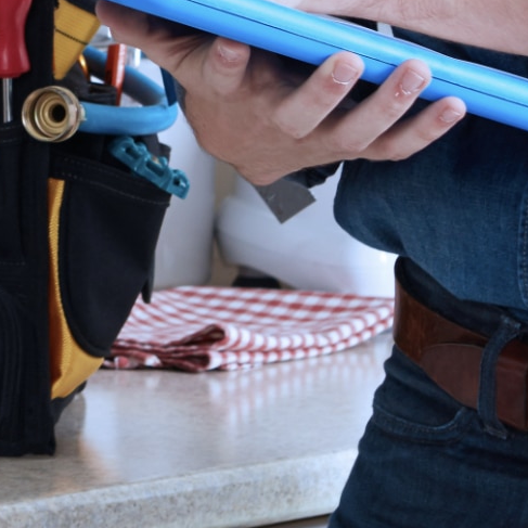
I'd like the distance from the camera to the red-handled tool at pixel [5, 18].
Roughly 107.4 centimeters from the viewpoint.

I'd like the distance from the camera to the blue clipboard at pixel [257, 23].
Roughly 82.2 centimeters from the viewpoint.

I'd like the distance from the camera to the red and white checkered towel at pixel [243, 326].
Roughly 140.5 centimeters from the viewpoint.

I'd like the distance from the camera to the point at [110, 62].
Roughly 124.5 centimeters from the viewpoint.

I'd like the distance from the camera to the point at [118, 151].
Roughly 112.3 centimeters from the viewpoint.

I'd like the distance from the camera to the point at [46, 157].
Roughly 108.3 centimeters from the viewpoint.

